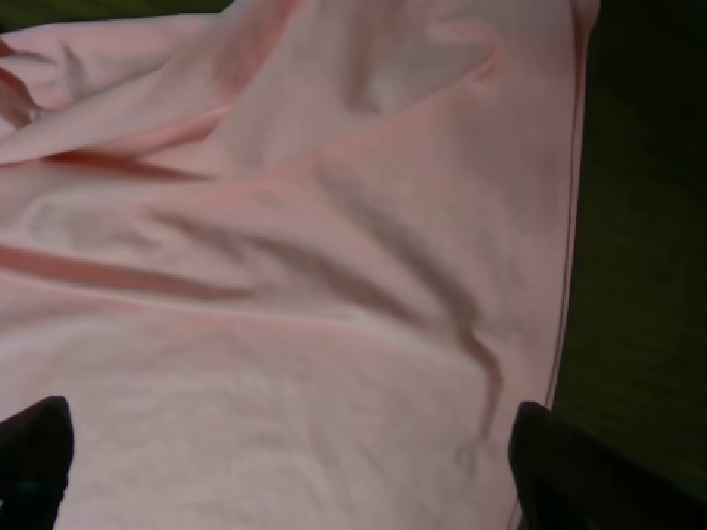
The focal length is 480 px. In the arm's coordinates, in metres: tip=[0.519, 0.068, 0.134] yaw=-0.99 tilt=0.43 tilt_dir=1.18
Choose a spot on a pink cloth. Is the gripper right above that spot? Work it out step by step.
Pink cloth: pixel (205, 223)
Where the gripper would land: (367, 315)
Offset right in the image: about -0.084 m
Offset up in the image: about 0.045 m
Image right, in the arm's axes = (cos(yaw), sin(yaw)) = (cos(-0.99), sin(-0.99)) = (0.549, -0.836)
Image up, in the arm's axes = (-sin(yaw), cos(yaw)) = (0.836, 0.549)
Move = offset right * image right + offset up * image up = -0.084 * (0.549, -0.836) + 0.045 * (0.836, 0.549) = (-0.008, 0.095) m
Goal = tip + move = (0.519, 0.068) + (-0.008, 0.095) = (0.511, 0.163) m
Length of the move = sqrt((-0.008)^2 + 0.095^2) = 0.095 m
Lined up (within 0.02 m)? 0.095 >= 0.02, so no
